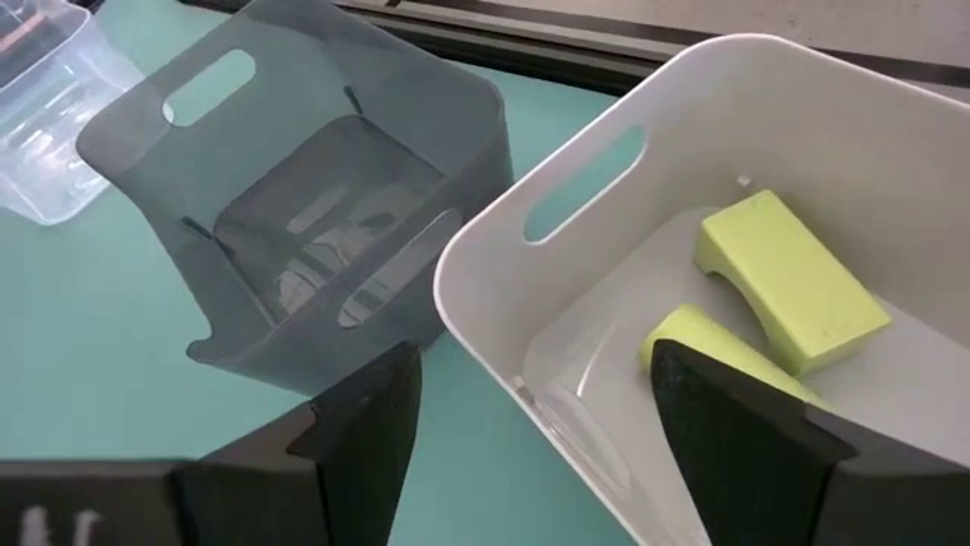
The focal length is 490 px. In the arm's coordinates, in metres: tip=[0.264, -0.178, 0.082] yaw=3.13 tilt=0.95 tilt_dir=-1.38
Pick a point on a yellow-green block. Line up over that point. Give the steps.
Yellow-green block: pixel (820, 313)
Going straight down, the gripper lands at: (580, 447)
Gap right in the picture ≈ 0.082 m
Gap up in the picture ≈ 0.030 m
Picture right, in the arm's axes = (cos(yaw), sin(yaw)) = (cos(3.13), sin(3.13)) = (-1.000, 0.012)
Picture up, in the arm's axes = (-sin(yaw), cos(yaw)) = (-0.012, -1.000)
Move = gap right × picture right + gap up × picture up = 0.082 × (-1.000, 0.012) + 0.030 × (-0.012, -1.000) = (-0.082, -0.029) m
Target = tip + move = (0.264, -0.178) + (-0.082, -0.029) = (0.182, -0.207) m
Distance to move = √((-0.082)² + (-0.029)²) = 0.087 m
Lined up already (within 0.02 m)? 0.087 ≥ 0.02, so no
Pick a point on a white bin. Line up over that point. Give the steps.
White bin: pixel (760, 114)
Going straight down, the gripper lands at: (580, 447)
Gap right in the picture ≈ 0.077 m
Gap up in the picture ≈ 0.094 m
Picture right, in the arm's axes = (cos(yaw), sin(yaw)) = (cos(3.13), sin(3.13)) = (-1.000, 0.012)
Picture up, in the arm's axes = (-sin(yaw), cos(yaw)) = (-0.012, -1.000)
Move = gap right × picture right + gap up × picture up = 0.077 × (-1.000, 0.012) + 0.094 × (-0.012, -1.000) = (-0.078, -0.093) m
Target = tip + move = (0.264, -0.178) + (-0.078, -0.093) = (0.186, -0.271) m
Distance to move = √((-0.078)² + (-0.093)²) = 0.121 m
Lined up already (within 0.02 m)? 0.121 ≥ 0.02, so no
